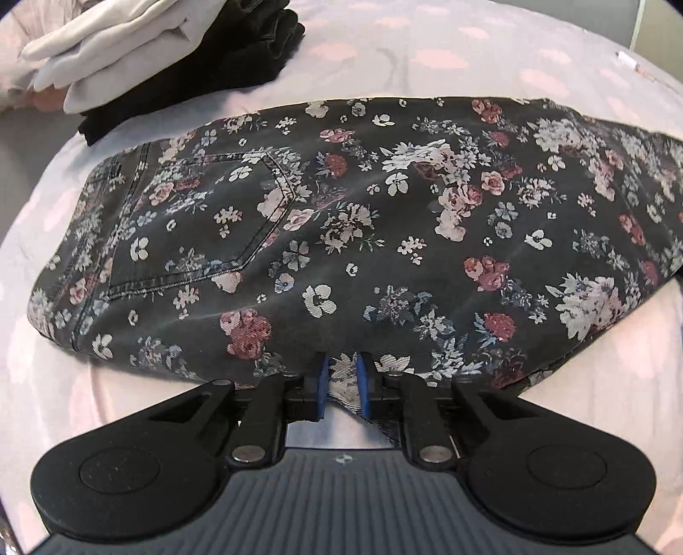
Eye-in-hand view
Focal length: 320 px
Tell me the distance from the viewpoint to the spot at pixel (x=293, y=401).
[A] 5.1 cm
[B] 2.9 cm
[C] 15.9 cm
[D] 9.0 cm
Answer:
[D]
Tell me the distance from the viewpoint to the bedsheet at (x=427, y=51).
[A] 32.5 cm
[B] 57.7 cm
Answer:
[A]
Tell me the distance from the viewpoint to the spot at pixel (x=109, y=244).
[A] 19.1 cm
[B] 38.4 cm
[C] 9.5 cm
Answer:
[A]
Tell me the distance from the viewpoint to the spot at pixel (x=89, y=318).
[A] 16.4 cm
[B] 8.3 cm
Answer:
[A]
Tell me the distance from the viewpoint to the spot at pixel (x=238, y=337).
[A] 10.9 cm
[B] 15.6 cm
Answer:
[B]
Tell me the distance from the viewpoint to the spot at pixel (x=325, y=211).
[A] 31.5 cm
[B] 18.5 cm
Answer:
[B]
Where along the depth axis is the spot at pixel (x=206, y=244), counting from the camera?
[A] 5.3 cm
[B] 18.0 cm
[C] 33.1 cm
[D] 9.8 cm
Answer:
[B]
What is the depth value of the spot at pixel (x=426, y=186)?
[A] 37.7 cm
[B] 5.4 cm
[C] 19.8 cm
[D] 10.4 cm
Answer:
[C]
